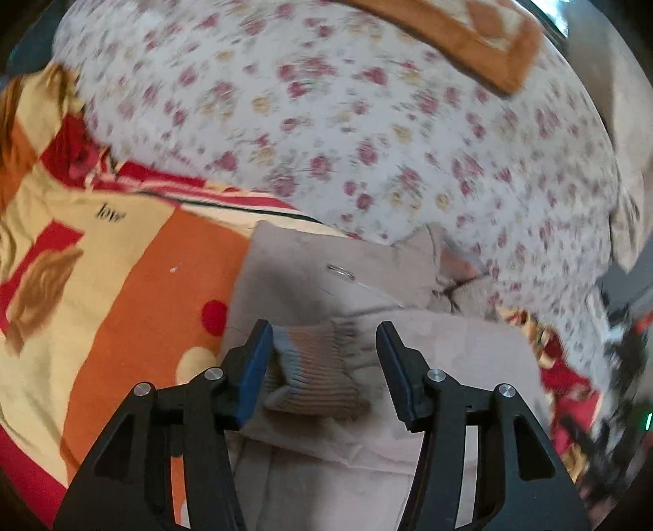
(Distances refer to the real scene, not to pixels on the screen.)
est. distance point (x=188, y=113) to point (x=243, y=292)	23.7 cm
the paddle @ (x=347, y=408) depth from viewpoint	No paddle in this image
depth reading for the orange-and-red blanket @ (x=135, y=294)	16.8 cm
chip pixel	Not in this picture
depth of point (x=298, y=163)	27.3 cm
